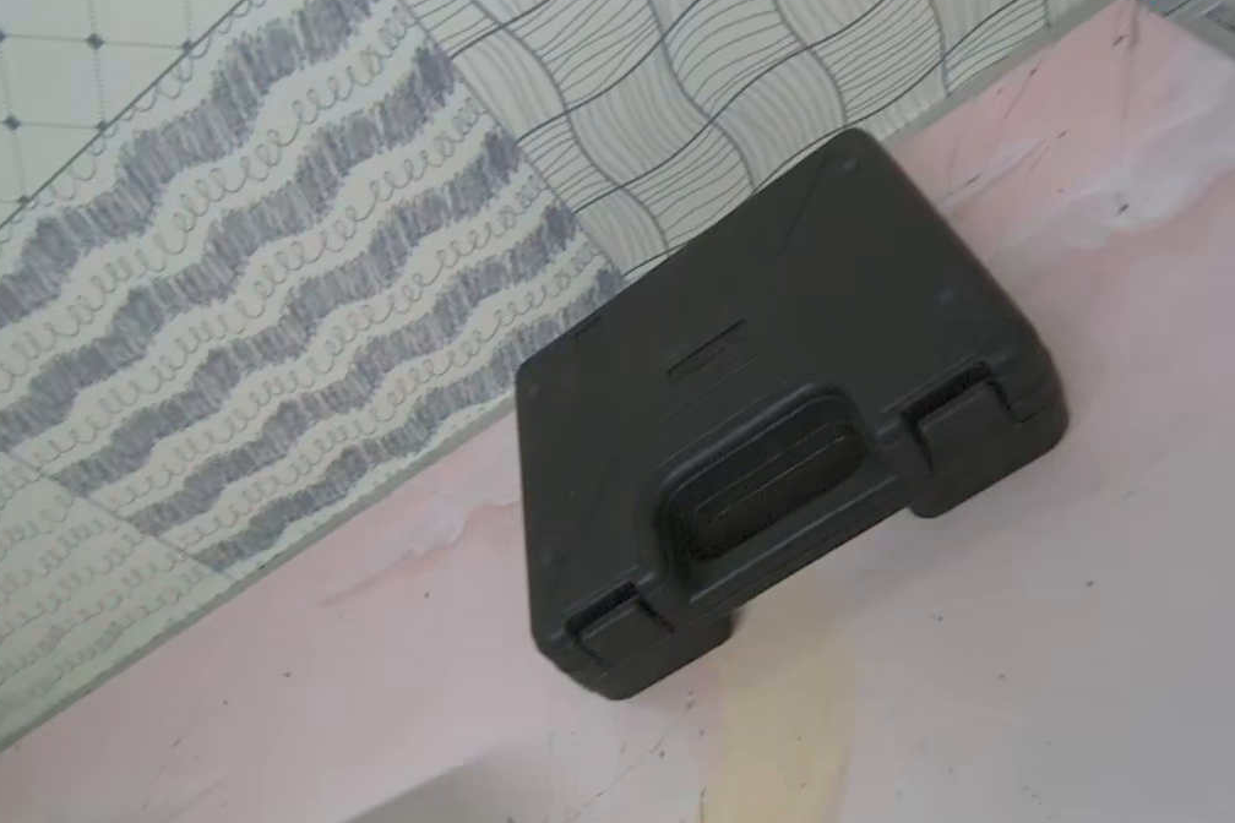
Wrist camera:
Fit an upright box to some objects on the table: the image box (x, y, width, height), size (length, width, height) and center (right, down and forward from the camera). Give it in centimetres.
1. black plastic case: [517, 131, 550, 567]; [22.5, 17.3, 7.1]; [6.4, 0.2, 39.3] cm

